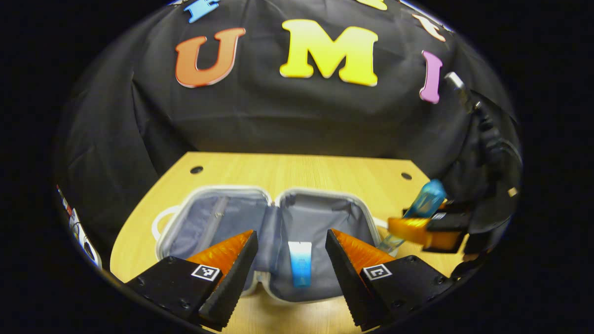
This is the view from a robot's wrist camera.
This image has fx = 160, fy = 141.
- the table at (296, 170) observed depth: 52.8 centimetres
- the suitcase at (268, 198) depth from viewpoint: 31.5 centimetres
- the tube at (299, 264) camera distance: 23.4 centimetres
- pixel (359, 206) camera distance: 33.1 centimetres
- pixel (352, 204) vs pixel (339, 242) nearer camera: Pixel (339, 242)
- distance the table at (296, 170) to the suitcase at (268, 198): 22.9 centimetres
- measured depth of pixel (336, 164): 57.3 centimetres
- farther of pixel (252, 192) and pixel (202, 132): Pixel (202, 132)
